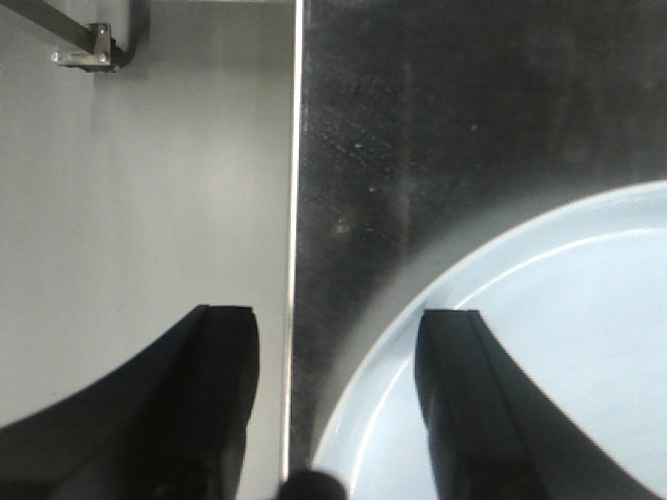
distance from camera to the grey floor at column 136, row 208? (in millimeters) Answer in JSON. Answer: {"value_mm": 942}
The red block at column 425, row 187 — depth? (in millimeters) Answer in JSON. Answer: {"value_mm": null}
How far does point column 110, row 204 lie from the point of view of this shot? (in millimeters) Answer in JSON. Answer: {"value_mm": 943}
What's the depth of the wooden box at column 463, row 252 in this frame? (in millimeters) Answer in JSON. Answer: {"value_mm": null}
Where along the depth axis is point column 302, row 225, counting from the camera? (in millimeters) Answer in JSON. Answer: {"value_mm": 141}
